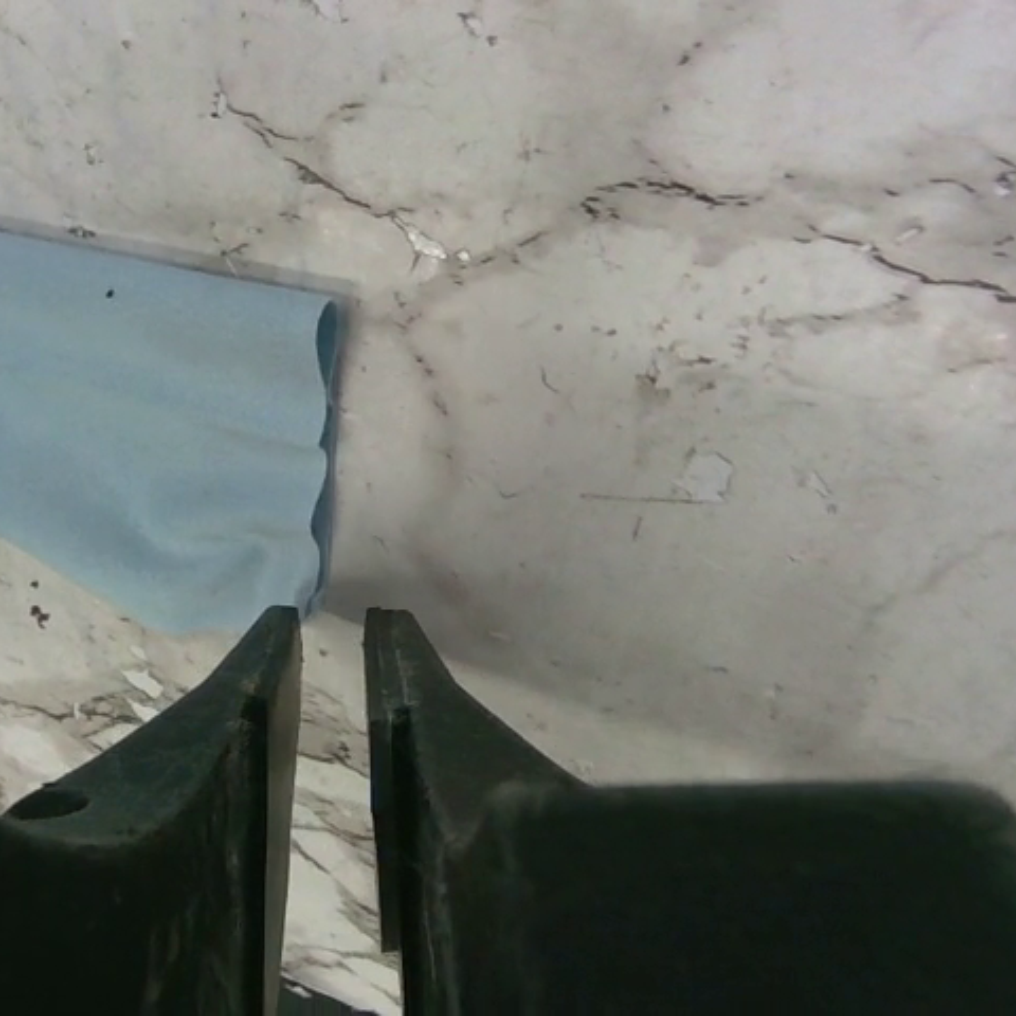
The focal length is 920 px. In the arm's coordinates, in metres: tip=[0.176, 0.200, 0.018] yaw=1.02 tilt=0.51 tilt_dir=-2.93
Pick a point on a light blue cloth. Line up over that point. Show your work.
Light blue cloth: pixel (49, 392)
Going straight down, the gripper lands at: (354, 599)
Error right in the image ≈ -0.053 m
Error up in the image ≈ 0.032 m
Image right, in the arm's axes = (cos(yaw), sin(yaw)) = (cos(1.02), sin(1.02)) = (0.523, 0.852)
Image up, in the arm's axes = (-sin(yaw), cos(yaw)) = (-0.852, 0.523)
Move = error right · image right + error up · image up = -0.053 · (0.523, 0.852) + 0.032 · (-0.852, 0.523) = (-0.055, -0.028) m
Target = tip + move = (0.176, 0.200) + (-0.055, -0.028) = (0.121, 0.172) m
Distance to move = √((-0.055)² + (-0.028)²) = 0.062 m
Lined up before the move (within 0.02 m)? 0.062 ≥ 0.02, so no
